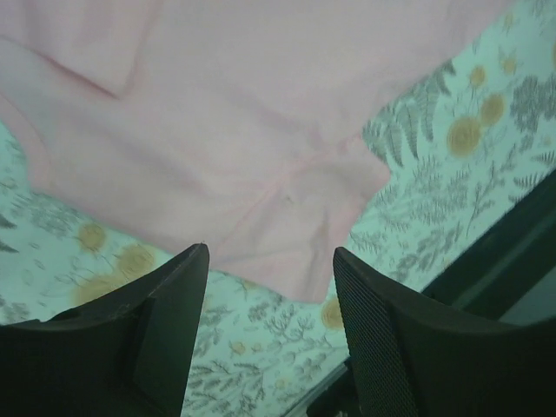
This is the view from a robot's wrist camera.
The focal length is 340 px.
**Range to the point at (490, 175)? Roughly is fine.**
36 centimeters

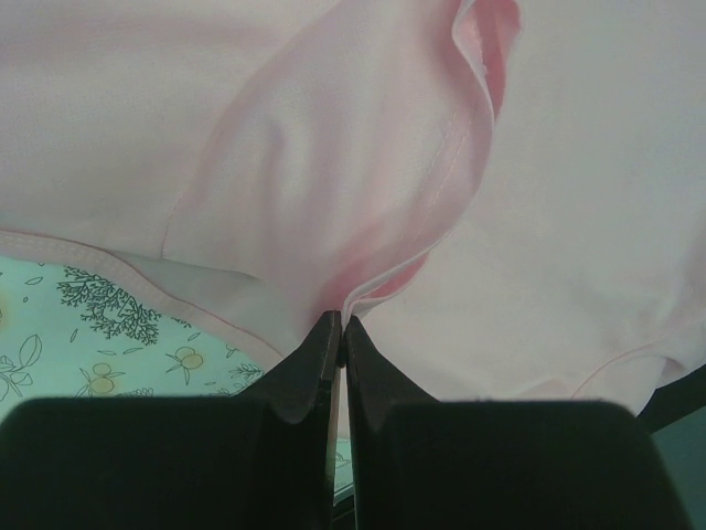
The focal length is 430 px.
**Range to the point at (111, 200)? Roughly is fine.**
17 centimeters

